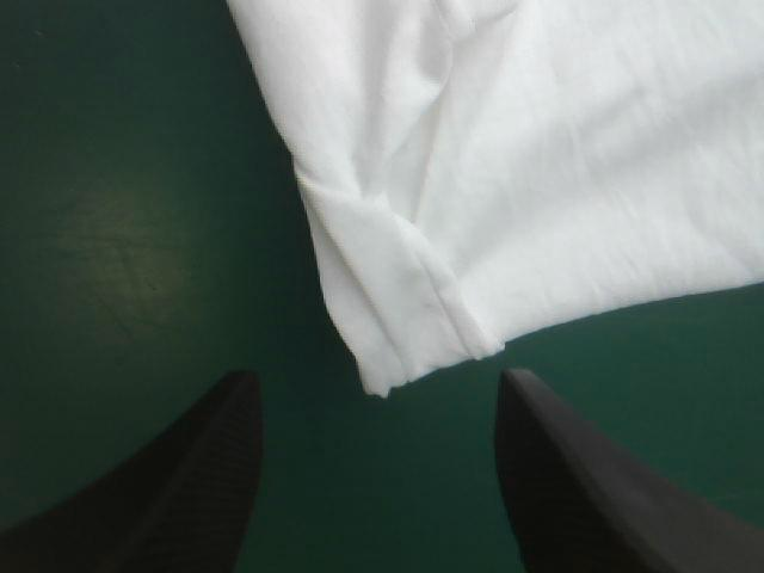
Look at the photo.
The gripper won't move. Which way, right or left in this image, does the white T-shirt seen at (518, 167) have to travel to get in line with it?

left

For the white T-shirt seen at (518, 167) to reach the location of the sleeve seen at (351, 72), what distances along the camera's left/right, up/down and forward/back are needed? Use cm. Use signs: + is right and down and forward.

[-5.5, -2.6, -2.2]

